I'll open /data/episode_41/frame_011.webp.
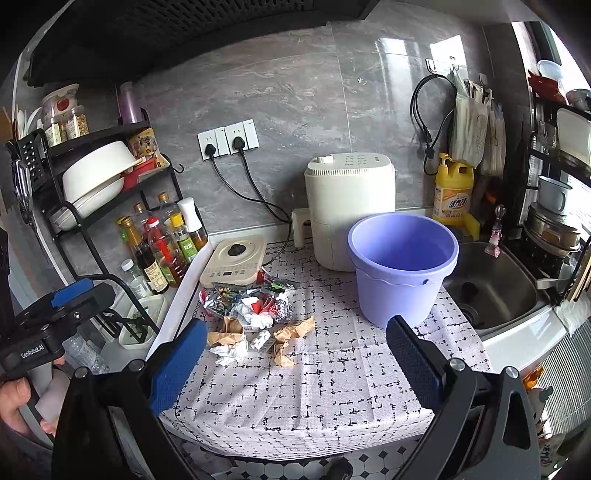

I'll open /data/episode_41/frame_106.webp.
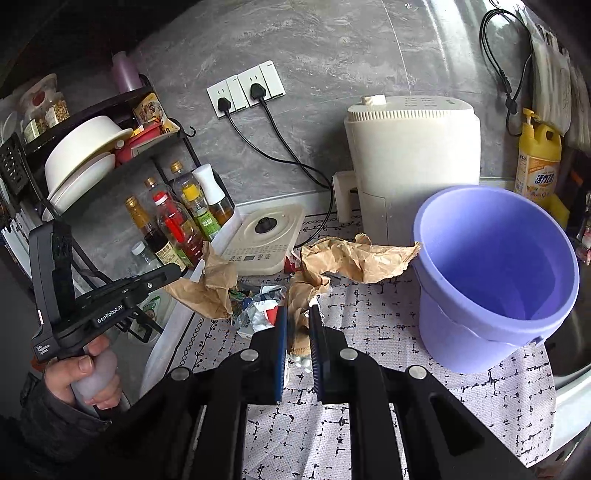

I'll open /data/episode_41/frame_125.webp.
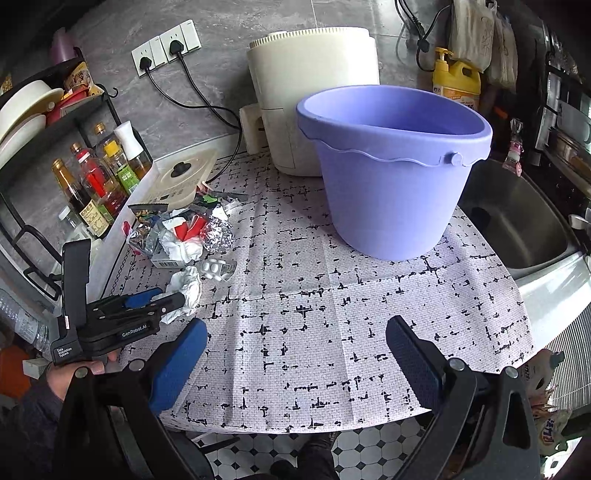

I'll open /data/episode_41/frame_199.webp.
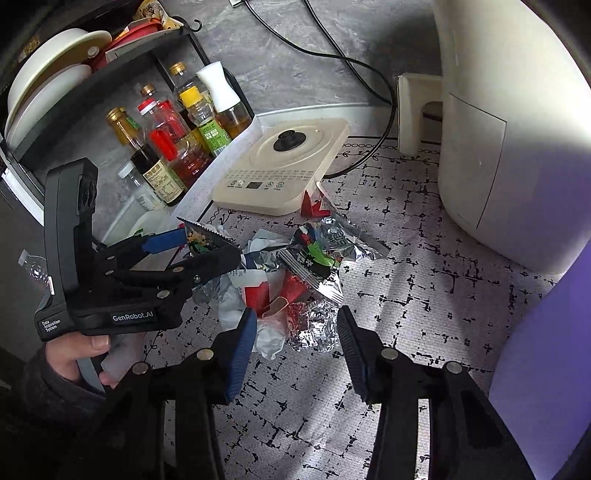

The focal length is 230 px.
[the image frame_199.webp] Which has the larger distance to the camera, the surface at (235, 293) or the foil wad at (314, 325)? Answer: The surface at (235, 293).
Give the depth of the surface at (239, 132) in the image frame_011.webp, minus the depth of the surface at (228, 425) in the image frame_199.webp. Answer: 403 mm.
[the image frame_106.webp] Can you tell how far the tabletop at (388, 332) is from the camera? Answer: Approx. 290 mm.
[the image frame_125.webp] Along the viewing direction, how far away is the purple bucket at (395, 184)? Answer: Approx. 155 mm.
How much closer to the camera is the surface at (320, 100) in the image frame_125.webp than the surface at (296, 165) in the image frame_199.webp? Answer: 81 mm.
